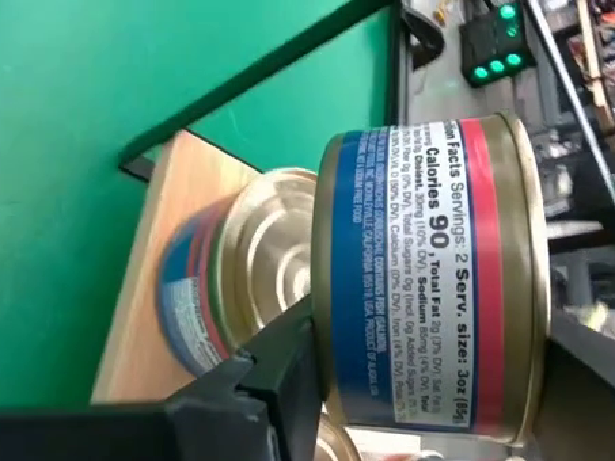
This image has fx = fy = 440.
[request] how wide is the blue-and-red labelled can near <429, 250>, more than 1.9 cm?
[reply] Yes
